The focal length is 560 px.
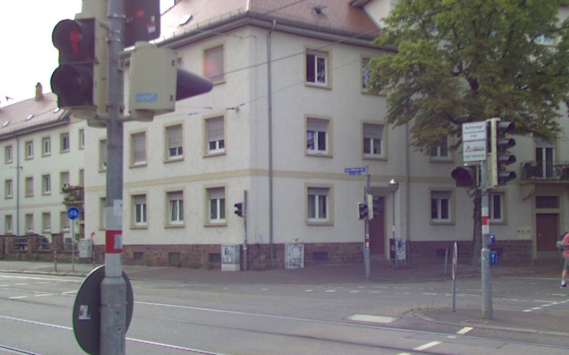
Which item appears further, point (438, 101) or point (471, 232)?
point (471, 232)

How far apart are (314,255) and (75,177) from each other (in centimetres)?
2464

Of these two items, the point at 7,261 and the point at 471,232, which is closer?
the point at 471,232

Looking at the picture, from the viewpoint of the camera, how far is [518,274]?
21.6m

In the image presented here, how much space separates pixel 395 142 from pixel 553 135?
908 centimetres

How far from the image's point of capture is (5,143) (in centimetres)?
4919

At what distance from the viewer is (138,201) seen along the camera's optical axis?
27.8 m

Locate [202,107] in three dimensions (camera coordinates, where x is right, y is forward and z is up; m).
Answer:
(-3.60, 25.03, 3.00)

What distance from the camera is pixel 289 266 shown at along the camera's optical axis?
76.0ft

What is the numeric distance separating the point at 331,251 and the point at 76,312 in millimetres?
14982

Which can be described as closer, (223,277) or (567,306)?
(567,306)

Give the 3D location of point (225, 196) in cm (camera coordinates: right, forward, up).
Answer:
(-249, 2380, -81)

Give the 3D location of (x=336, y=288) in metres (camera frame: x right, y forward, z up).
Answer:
(1.55, 16.36, -3.20)

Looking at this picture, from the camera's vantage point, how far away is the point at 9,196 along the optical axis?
48.8 metres

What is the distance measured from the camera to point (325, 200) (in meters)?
25.1

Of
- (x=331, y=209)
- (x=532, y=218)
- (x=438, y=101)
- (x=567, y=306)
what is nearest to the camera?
(x=567, y=306)

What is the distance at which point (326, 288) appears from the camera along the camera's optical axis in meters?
16.5

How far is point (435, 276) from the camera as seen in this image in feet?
68.2

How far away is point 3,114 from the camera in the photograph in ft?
192

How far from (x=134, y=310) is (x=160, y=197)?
50.6ft

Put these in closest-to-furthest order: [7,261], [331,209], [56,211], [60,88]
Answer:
[60,88] < [331,209] < [7,261] < [56,211]

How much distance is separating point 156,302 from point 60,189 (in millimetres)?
33913

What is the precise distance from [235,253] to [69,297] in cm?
935
